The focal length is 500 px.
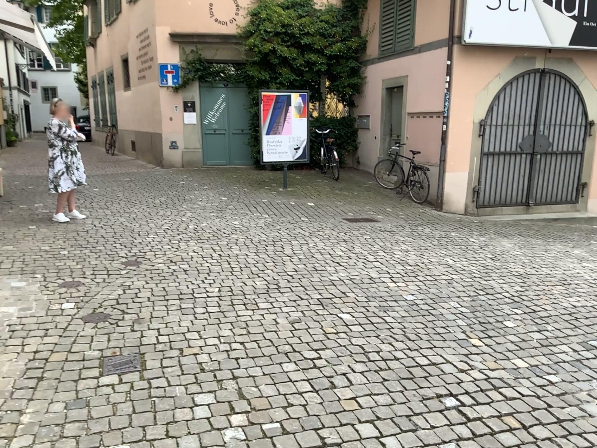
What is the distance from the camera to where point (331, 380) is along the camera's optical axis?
9.43ft

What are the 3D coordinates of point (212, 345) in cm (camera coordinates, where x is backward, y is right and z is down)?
(-324, -53, 79)

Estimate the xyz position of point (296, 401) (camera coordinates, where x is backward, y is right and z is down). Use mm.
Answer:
(-2637, 14, 942)

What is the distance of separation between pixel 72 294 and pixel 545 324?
3.85m

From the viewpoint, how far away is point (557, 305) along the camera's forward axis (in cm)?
443

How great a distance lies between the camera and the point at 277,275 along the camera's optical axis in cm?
484

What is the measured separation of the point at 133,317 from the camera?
3654 mm

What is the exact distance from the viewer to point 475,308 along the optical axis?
4258mm

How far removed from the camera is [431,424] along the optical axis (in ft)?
8.19

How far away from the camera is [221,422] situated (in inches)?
94.8

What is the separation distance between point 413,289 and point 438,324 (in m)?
0.82

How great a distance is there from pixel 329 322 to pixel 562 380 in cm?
157

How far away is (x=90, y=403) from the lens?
2.53 m

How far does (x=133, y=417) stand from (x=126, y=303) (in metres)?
1.63

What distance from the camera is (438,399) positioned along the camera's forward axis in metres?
2.74

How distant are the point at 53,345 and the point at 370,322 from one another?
7.25 ft

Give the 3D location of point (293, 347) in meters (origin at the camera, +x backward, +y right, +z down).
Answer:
(-3.27, 0.00, 0.81)
